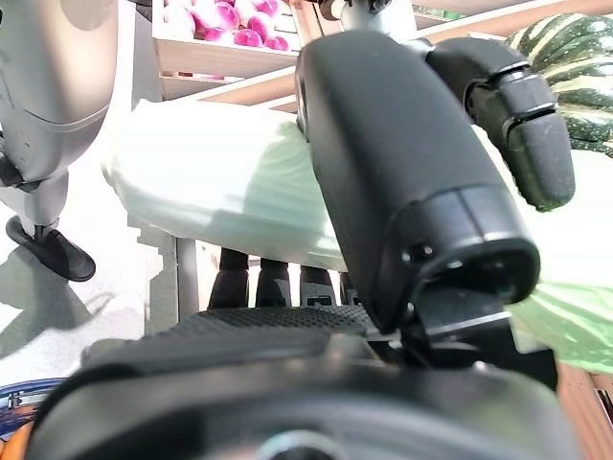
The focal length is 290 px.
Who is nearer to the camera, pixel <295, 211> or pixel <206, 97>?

Pixel <295, 211>, I think.

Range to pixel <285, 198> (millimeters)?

111 mm, roughly.

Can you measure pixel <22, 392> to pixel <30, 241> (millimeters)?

I'd say 434 mm.

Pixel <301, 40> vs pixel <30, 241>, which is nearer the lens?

Going with pixel <30, 241>.

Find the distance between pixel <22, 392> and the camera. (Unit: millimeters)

That's 310 mm.

